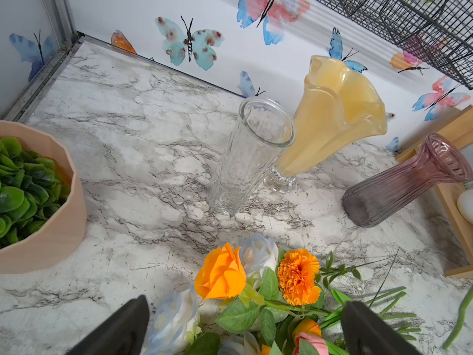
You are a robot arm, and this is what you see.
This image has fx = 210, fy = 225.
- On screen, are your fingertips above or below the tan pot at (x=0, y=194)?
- The fingertips appear below the tan pot at (x=0, y=194) in the photo.
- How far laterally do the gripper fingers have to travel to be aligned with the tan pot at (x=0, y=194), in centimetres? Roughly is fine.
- For the tan pot at (x=0, y=194): 22 centimetres to the left.
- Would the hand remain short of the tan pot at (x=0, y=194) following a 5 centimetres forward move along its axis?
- Yep
